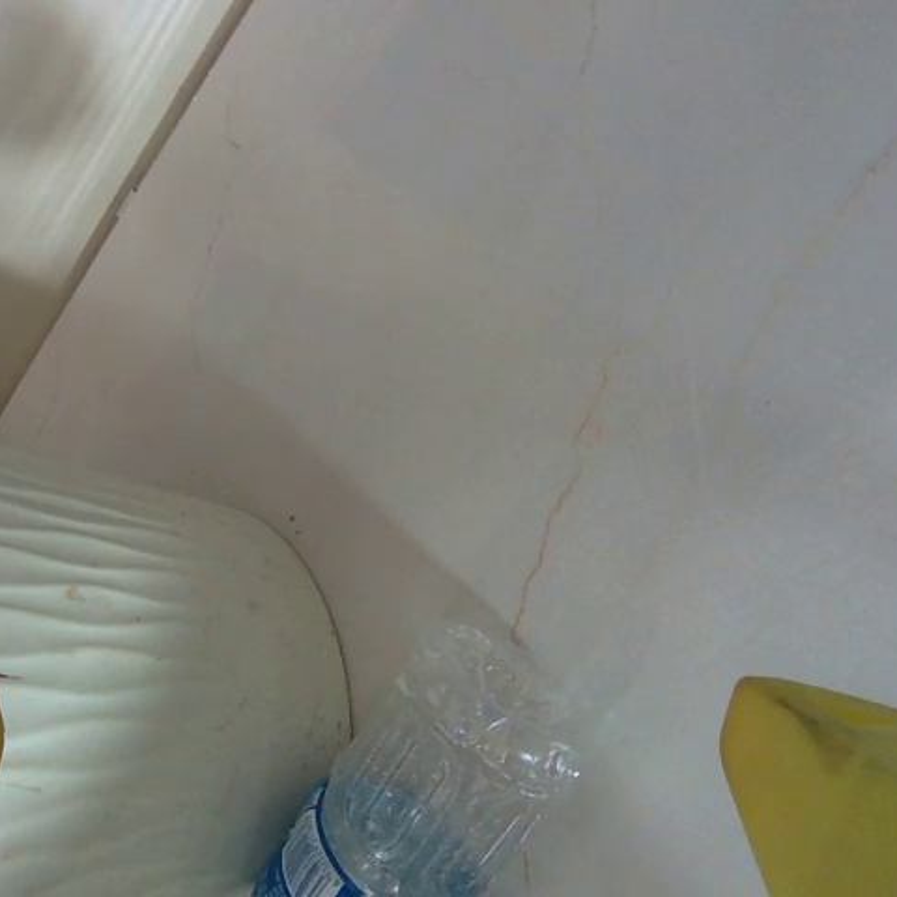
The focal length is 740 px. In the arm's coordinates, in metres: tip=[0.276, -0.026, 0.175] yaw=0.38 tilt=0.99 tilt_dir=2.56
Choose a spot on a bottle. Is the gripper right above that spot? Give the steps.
Bottle: at (460, 757)
Spot straight below the gripper: (729, 685)
Offset right in the image ≈ -0.057 m
Offset up in the image ≈ -0.019 m
Image right, in the arm's axes = (cos(yaw), sin(yaw)) = (cos(0.38), sin(0.38)) = (0.929, 0.371)
Image up, in the arm's axes = (-sin(yaw), cos(yaw)) = (-0.371, 0.929)
Move = offset right * image right + offset up * image up = -0.057 * (0.929, 0.371) + (-0.019) * (-0.371, 0.929) = (-0.046, -0.039) m
Target = tip + move = (0.276, -0.026) + (-0.046, -0.039) = (0.230, -0.065) m
Length of the move = sqrt((-0.046)^2 + (-0.039)^2) = 0.060 m
Lined up (within 0.02 m)? 0.060 >= 0.02, so no
